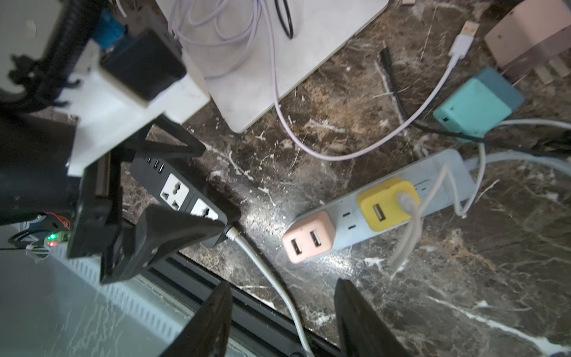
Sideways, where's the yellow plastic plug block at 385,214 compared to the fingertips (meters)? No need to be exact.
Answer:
0.08 m to the right
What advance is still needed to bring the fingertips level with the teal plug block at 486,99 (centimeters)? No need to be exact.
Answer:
approximately 12 cm
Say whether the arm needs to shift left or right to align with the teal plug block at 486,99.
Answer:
right
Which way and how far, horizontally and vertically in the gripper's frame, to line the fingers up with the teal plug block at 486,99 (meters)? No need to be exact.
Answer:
0.17 m to the right, 0.07 m up
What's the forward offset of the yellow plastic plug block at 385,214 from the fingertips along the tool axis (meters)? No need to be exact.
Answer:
approximately 0.06 m
